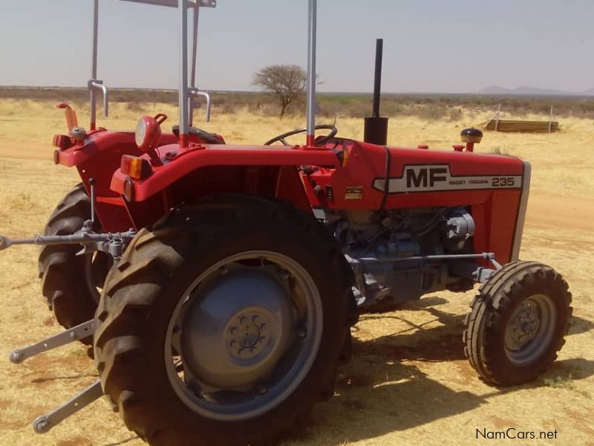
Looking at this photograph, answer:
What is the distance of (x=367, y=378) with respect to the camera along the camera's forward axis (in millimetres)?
3898

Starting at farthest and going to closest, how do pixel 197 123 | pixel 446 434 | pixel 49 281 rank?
pixel 197 123 → pixel 49 281 → pixel 446 434

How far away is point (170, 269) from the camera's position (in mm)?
2605

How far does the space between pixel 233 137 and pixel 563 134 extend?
13.2 meters

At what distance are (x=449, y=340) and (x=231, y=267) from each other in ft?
7.78

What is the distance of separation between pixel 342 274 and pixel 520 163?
2215mm

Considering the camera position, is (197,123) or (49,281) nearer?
(49,281)

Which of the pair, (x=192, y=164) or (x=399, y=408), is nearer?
(x=192, y=164)

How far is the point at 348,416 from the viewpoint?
11.0ft

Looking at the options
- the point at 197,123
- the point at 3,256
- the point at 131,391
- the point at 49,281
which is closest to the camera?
the point at 131,391

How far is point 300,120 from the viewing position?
33.8 meters

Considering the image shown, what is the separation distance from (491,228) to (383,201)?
1.11m

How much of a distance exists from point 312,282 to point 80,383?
1.64 metres

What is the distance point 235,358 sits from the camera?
9.86 feet

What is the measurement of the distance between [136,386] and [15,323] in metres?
2.41

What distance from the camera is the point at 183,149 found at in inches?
108

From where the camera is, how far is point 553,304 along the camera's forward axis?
13.1 feet

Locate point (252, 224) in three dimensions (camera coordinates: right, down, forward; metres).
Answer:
(-0.19, 0.00, 2.80)

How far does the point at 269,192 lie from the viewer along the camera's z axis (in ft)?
10.6

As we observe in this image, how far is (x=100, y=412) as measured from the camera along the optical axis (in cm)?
331

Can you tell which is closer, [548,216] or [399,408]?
[399,408]

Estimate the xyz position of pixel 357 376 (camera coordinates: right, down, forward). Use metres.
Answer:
(0.37, 0.95, 3.93)

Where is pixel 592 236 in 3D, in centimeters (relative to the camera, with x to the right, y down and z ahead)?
(403, 19, 871)
